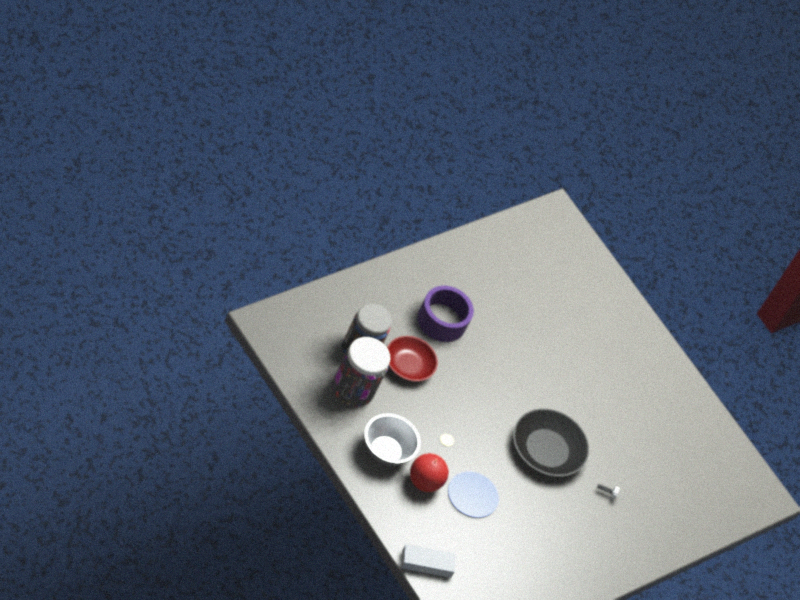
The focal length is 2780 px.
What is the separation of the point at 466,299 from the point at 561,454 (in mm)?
339

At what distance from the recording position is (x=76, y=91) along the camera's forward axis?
6.273m

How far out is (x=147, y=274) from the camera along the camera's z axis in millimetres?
6031

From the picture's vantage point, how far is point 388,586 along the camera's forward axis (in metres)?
5.741

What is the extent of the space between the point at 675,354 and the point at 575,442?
0.326m

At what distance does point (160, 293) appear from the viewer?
6011mm

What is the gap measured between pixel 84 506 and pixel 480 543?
1.108m

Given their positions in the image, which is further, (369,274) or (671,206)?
(671,206)

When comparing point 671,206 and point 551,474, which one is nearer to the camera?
point 551,474

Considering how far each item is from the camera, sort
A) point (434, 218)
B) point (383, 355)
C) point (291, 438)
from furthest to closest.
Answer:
1. point (434, 218)
2. point (291, 438)
3. point (383, 355)

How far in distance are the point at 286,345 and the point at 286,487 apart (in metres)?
0.879

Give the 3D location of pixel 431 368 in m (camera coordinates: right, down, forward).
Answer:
(0.057, 0.124, 5.036)

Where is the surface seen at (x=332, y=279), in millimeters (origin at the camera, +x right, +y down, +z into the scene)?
(-124, -38, 5107)

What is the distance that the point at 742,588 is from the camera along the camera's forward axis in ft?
19.672

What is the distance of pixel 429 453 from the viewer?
4.874m

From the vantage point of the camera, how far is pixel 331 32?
6602 millimetres

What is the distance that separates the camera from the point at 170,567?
561.8 centimetres
